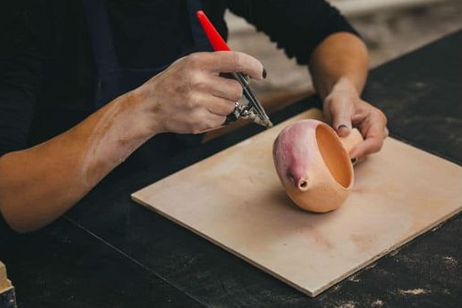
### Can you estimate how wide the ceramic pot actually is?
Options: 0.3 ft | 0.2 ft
0.3 ft

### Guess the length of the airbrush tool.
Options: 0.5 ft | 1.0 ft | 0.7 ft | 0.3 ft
0.5 ft

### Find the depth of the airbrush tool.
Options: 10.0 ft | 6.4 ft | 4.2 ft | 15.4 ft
4.2 ft

